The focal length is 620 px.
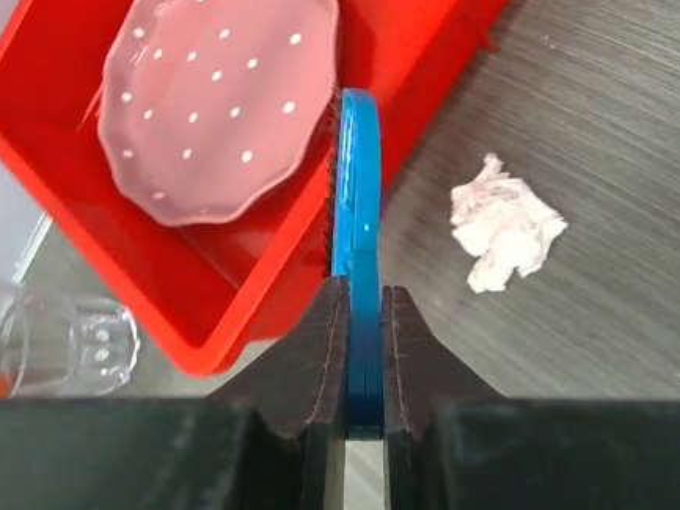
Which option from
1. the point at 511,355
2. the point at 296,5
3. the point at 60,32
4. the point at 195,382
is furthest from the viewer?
the point at 60,32

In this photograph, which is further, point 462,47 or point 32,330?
point 32,330

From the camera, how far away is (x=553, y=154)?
0.30 meters

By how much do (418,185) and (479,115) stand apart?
0.05 meters

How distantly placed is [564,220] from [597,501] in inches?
10.90

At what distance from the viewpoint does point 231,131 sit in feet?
1.29

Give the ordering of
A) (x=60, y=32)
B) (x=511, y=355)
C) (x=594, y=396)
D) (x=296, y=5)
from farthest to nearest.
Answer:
(x=60, y=32) > (x=296, y=5) > (x=511, y=355) > (x=594, y=396)

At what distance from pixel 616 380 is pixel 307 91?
9.03 inches

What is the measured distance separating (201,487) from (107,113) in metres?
0.44

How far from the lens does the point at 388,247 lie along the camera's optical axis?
34.0 cm

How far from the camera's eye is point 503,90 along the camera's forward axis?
1.034 feet

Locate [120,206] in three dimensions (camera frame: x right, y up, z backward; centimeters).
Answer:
(-14.5, 3.3, -41.4)

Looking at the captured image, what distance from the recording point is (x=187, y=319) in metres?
0.33

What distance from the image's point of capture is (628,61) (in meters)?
0.28

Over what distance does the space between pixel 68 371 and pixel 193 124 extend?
0.18 meters

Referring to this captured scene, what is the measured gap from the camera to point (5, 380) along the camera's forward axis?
18.22 inches

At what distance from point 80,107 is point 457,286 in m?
0.32

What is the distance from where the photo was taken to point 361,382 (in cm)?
11.2

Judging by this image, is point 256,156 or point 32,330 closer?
point 256,156

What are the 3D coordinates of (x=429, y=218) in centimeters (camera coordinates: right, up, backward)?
(4.9, 2.0, -33.0)

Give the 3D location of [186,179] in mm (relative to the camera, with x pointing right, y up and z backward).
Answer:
(-100, 50, -407)

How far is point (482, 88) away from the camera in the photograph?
0.32 m

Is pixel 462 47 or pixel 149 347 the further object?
pixel 149 347
